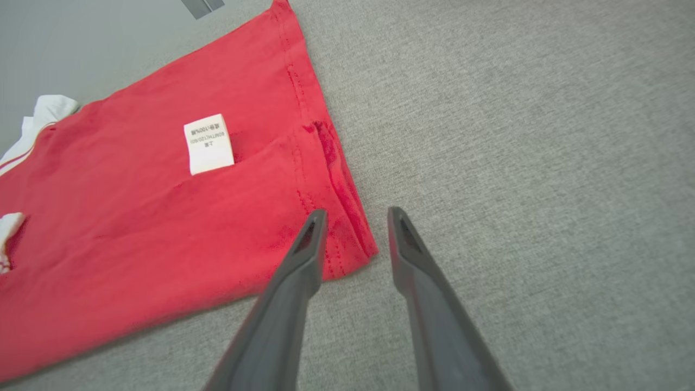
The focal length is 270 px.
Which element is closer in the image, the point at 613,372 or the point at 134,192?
the point at 613,372

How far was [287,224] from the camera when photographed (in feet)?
0.462

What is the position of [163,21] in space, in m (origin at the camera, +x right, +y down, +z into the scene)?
(-0.401, -0.375, 0.570)

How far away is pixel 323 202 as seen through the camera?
139 millimetres

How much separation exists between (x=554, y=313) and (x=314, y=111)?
6.15 inches

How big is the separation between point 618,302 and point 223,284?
0.173 metres

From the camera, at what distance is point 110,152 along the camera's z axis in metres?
0.219

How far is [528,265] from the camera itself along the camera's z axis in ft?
0.353

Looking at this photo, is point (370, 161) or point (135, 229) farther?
point (135, 229)

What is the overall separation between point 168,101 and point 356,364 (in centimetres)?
24.8

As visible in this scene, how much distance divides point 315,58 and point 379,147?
0.097 meters

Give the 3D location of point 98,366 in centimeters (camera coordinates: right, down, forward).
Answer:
(-14.0, 9.9, 14.2)

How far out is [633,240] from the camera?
99 millimetres

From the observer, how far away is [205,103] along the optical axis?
0.694ft

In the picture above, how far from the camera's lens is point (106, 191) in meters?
0.198

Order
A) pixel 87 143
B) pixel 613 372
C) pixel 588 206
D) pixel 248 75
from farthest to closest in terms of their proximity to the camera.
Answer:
pixel 87 143, pixel 248 75, pixel 588 206, pixel 613 372

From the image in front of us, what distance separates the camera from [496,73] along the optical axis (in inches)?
5.78

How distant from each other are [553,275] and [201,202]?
0.184 metres

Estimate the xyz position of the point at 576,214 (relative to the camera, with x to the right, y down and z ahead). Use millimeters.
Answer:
(96, 9, 109)

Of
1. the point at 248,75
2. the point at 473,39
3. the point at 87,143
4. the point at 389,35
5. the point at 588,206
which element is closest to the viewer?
the point at 588,206

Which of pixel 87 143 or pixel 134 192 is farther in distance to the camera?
pixel 87 143

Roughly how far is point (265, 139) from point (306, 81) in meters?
0.051

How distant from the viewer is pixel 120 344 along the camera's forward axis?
145 millimetres
